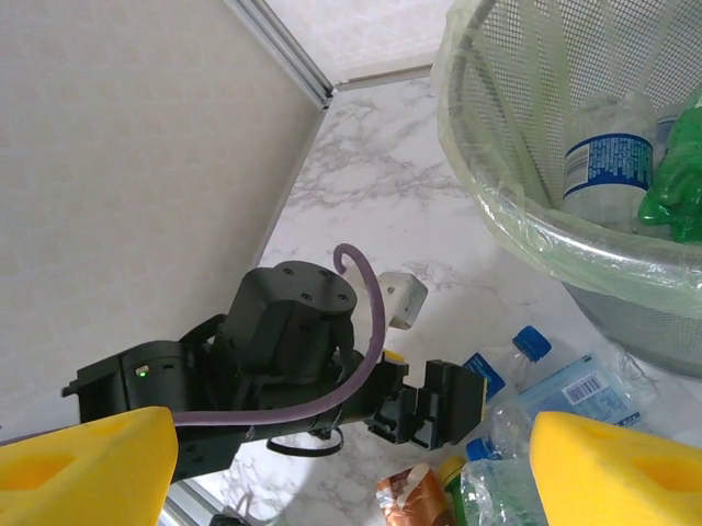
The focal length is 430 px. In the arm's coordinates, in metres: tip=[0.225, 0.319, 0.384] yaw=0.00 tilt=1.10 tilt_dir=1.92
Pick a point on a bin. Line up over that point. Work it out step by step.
Bin: at (527, 225)
Where the gripper would land: (600, 510)
Gap right in the image ≈ 0.034 m (as if seen from straight overhead; perspective puts the point's pixel left of the landing spot)
Gap up in the image ≈ 0.098 m
Image right, in the arm's axes = (cos(yaw), sin(yaw)) = (cos(0.00), sin(0.00)) = (1.000, 0.000)
Image up, in the arm's axes = (-sin(yaw), cos(yaw)) = (0.000, 1.000)
Move = gap right * image right + gap up * image up = 0.034 * (1.000, 0.000) + 0.098 * (0.000, 1.000) = (0.034, 0.098) m
Target = tip + move = (0.225, 0.319) + (0.034, 0.098) = (0.259, 0.417) m
Length of the move = sqrt(0.034^2 + 0.098^2) = 0.104 m
Lined up before the move (within 0.02 m)? 0.104 >= 0.02, so no
